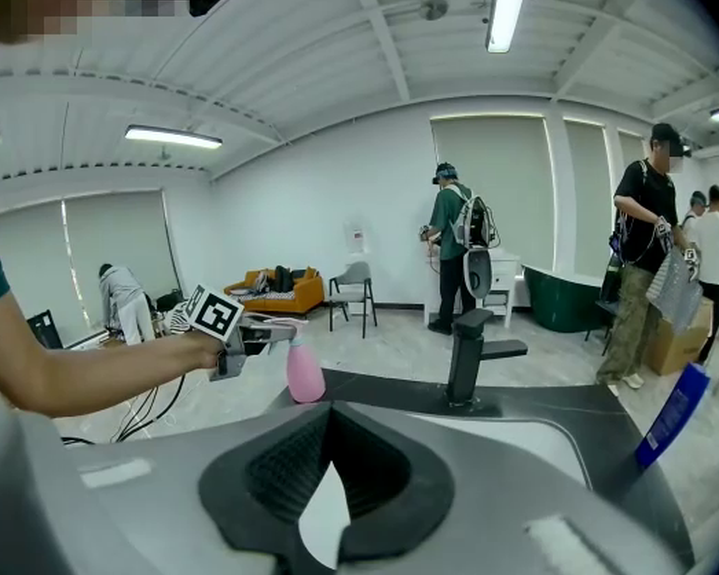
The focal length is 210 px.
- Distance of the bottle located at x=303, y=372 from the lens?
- about 41 cm
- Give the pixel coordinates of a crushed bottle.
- no crushed bottle visible
